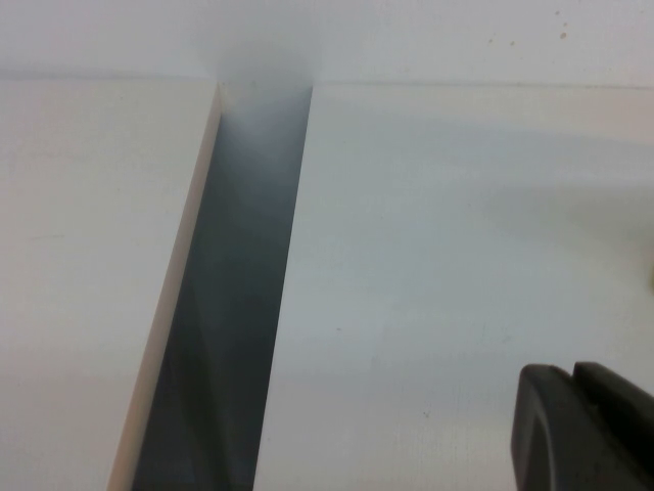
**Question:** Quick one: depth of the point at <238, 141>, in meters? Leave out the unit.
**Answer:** 0.650

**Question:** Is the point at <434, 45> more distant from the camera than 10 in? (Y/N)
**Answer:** Y.

